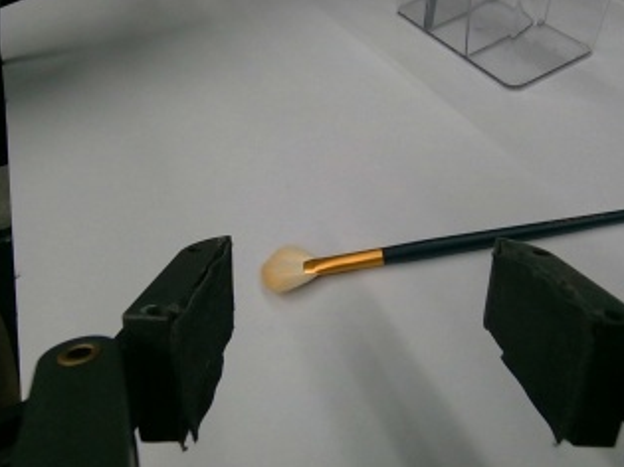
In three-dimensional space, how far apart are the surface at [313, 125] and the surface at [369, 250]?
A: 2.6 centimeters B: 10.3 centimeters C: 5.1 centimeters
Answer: B
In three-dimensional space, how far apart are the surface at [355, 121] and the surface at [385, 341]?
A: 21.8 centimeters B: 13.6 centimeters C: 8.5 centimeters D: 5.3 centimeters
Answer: B
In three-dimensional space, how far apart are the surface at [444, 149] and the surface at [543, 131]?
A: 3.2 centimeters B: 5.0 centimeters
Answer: B
